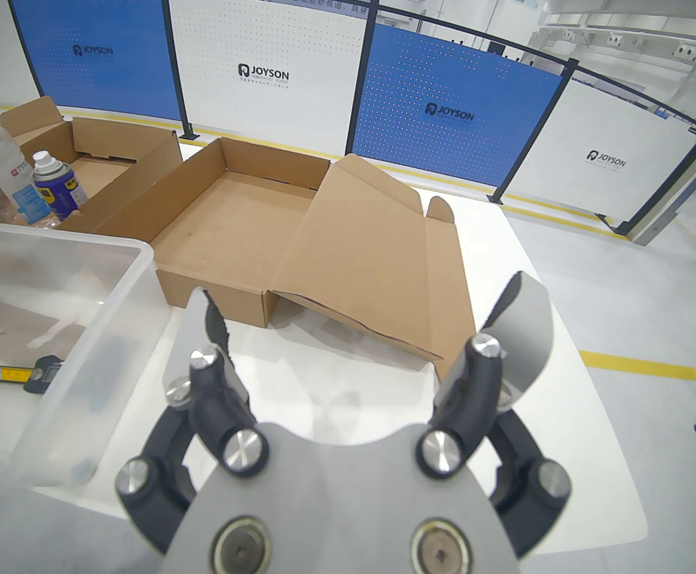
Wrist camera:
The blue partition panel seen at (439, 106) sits 202.5 centimetres from the camera.
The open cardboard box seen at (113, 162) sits 47.0 centimetres from the camera.
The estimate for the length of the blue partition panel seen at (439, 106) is 141.0 centimetres.
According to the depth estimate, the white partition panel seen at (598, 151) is 205.3 centimetres from the camera.
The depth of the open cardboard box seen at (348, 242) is 35.5 centimetres.
